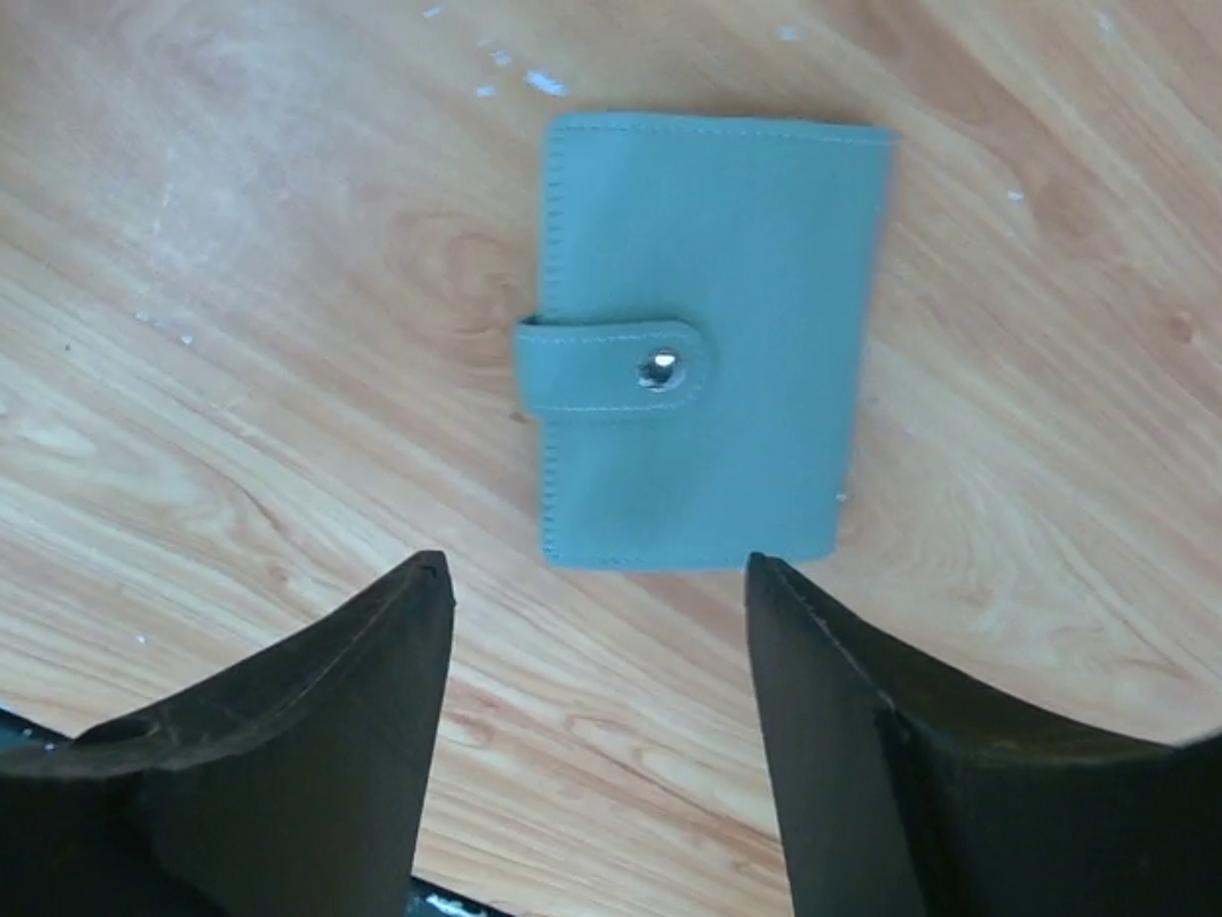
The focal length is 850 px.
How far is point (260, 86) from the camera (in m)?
0.18
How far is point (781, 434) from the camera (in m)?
0.20
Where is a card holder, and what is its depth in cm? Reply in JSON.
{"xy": [690, 345], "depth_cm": 18.7}
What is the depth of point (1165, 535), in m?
0.25
